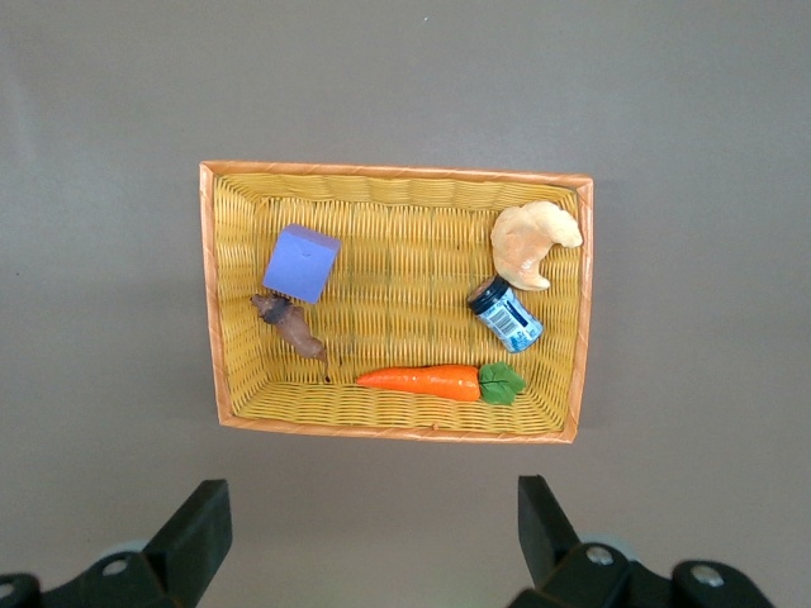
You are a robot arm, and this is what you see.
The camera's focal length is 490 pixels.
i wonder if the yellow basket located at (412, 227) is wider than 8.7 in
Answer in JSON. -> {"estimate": true}
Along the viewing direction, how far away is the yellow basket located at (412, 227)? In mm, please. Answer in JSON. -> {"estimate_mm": 549}
